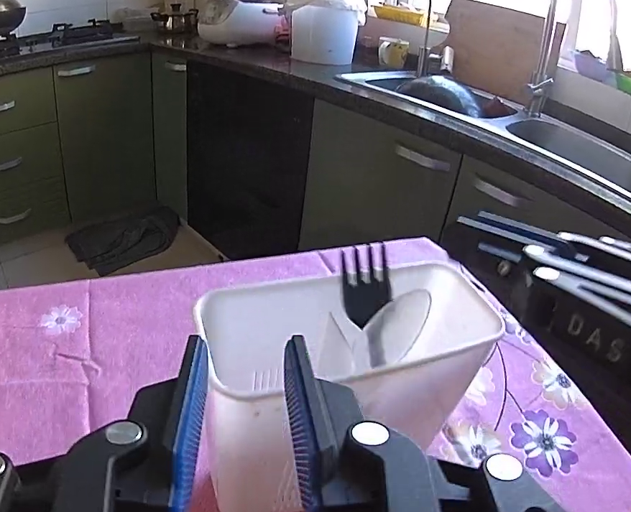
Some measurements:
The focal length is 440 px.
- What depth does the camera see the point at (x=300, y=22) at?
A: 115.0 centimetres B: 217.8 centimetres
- A
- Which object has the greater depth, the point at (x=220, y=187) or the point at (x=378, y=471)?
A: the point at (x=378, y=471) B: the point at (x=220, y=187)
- B
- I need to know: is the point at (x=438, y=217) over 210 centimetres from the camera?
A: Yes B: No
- B
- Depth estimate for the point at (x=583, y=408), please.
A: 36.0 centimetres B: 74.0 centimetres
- A
